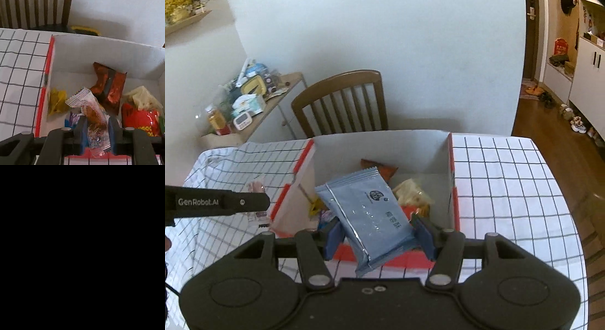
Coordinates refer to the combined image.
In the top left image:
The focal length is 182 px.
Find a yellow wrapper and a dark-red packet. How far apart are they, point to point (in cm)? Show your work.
Yellow wrapper: pixel (57, 101), depth ≈ 34.7 cm
Dark-red packet: pixel (110, 85), depth ≈ 37.7 cm
Difference in the image plane ≈ 11.0 cm
Depth difference = 37.7 - 34.7 = 3.0 cm
Straight-line distance = √(difference in the image plane² + depth difference²) = √(11.0² + 3.0²) = 11.4 cm
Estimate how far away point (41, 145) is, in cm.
8.9
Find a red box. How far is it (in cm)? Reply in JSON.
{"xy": [44, 99], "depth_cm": 26.7}
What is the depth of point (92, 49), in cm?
38.0
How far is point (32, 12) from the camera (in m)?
0.911
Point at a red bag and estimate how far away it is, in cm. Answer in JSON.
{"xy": [142, 120], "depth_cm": 32.5}
